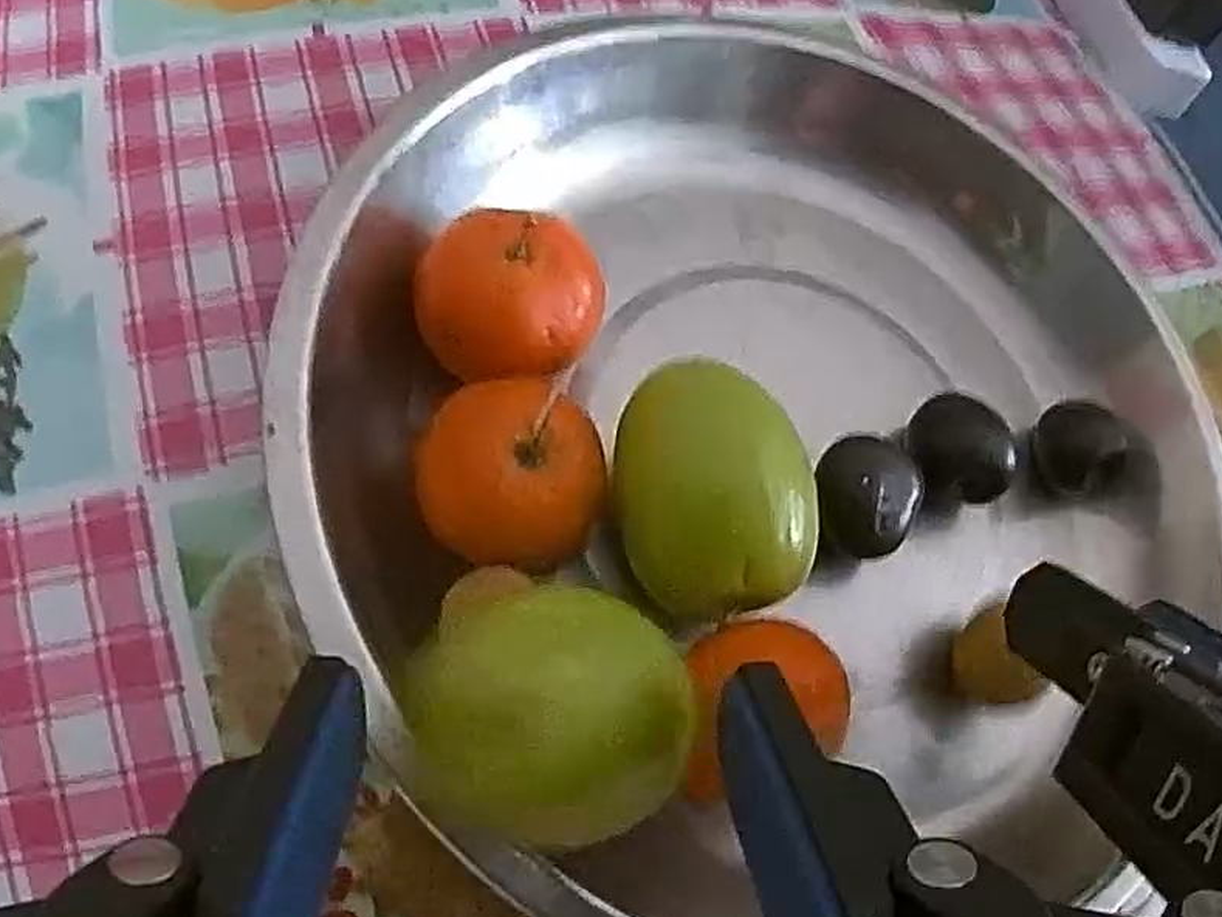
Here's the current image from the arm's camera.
### What gripper opening do I need for the green fruit at (708, 476)? Give it in cm.
It measures about 3.8 centimeters.

### If you measured straight from the metal dish at (786, 209) to the green fruit at (708, 476) with a ruler, what would you get? Give it in cm.
It comes to 11.2 centimeters.

